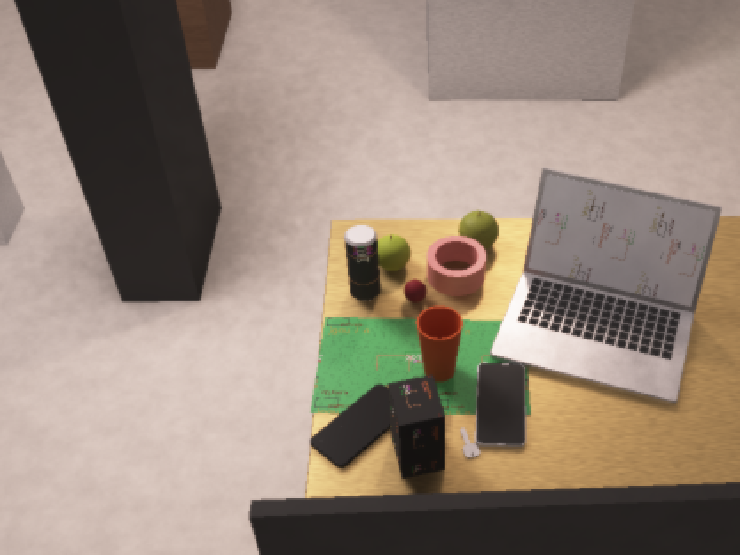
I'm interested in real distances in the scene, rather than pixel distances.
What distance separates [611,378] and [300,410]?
1290mm

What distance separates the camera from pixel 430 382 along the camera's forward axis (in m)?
1.248

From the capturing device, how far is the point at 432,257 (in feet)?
5.084

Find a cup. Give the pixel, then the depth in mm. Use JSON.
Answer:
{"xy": [439, 350], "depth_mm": 1345}

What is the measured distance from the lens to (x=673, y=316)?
1.464 m

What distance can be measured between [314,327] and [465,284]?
1.262m

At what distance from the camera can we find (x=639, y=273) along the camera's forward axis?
1.486m

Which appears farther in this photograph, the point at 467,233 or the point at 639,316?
the point at 467,233

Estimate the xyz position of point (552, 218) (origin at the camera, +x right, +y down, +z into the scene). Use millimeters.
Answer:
(318, -102, 1519)

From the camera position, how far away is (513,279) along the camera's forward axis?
1569mm

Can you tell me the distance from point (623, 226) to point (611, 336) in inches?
7.55

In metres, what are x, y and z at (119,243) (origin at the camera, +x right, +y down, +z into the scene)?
(-0.702, -0.095, 2.684)

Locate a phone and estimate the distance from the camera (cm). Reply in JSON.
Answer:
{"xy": [355, 428], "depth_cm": 134.8}

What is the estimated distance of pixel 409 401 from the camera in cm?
122.6

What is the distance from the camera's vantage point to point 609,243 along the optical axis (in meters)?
1.492

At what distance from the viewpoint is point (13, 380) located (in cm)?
266.1

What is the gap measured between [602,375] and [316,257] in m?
1.679
